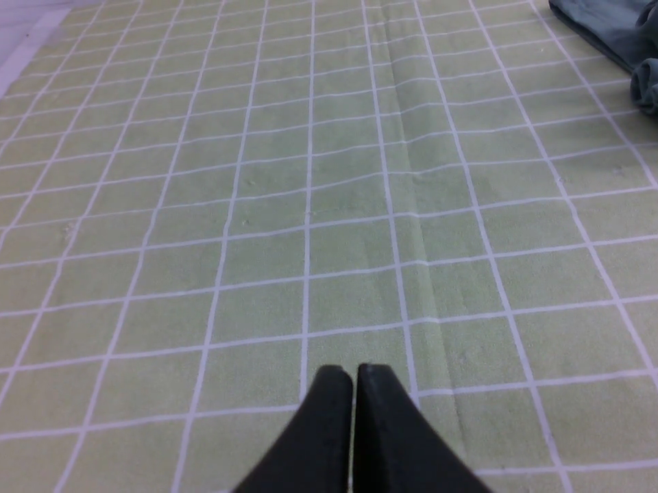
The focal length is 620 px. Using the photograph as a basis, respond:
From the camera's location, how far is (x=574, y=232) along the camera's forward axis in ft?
1.022

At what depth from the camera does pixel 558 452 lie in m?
0.226

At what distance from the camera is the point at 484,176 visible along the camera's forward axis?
0.358m

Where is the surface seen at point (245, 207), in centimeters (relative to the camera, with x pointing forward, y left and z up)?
(37.1, 5.0, 2.3)

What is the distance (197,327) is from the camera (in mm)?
303

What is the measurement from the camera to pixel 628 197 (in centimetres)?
32.6

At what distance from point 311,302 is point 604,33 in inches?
12.16

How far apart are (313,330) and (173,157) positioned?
0.645ft

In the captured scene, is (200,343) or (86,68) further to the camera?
(86,68)

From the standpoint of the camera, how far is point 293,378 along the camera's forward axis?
27.0 centimetres

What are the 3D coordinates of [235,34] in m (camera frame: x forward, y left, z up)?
(0.573, 0.086, 0.194)

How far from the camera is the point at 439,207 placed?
0.343m

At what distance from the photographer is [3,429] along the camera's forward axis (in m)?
0.274

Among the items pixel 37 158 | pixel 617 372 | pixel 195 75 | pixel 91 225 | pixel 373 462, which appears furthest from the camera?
pixel 195 75

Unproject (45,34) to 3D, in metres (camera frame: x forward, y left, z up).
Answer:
(0.642, 0.288, 0.216)

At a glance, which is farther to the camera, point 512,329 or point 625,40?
point 625,40

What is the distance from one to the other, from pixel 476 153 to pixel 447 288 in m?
0.115

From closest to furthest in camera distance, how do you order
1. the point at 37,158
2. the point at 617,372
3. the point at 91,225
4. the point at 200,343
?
the point at 617,372, the point at 200,343, the point at 91,225, the point at 37,158

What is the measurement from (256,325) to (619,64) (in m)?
0.314

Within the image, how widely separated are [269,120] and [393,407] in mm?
373

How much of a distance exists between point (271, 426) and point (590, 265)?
6.57 inches

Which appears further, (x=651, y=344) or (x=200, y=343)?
(x=200, y=343)

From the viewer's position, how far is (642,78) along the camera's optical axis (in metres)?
0.367
